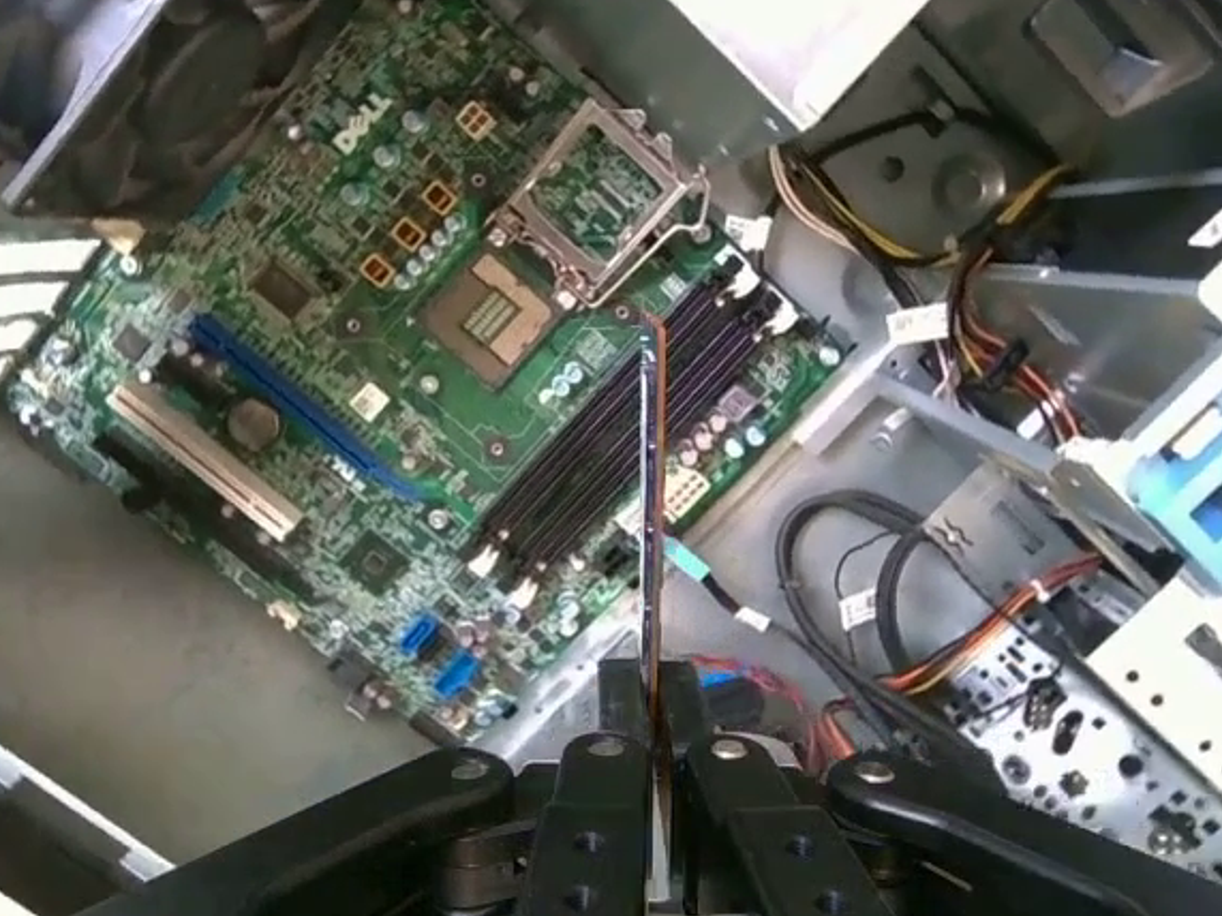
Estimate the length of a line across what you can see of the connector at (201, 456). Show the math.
Physical span ≈ 8.5 cm
Endpoints: (118, 387), (289, 530)
Apparent span = √((289 - 118)² + (530 - 387)²) = 223 px
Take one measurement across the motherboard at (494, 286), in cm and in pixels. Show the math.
Physical span ≈ 24.9 cm
Endpoints: (226, 577), (643, 126)
Apparent span = √((643 - 226)² + (577 - 126)²) = 614 px
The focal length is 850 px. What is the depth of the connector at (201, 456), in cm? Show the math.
Depth = focal length · physical span / apparent span = 850 · 8.5 / 223 = 32.4 cm
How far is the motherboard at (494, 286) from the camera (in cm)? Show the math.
Depth = focal length · physical span / apparent span = 850 · 24.9 / 614 = 34.5 cm
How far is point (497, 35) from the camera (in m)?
0.313
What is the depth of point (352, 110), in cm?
31.8
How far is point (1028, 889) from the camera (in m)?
0.087
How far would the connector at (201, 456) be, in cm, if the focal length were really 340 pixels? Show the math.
Depth = focal length · physical span / apparent span = 340 · 8.5 / 223 = 13.0 cm
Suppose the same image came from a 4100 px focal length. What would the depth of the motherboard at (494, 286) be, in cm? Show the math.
Depth = focal length · physical span / apparent span = 4100 · 24.9 / 614 = 166.3 cm
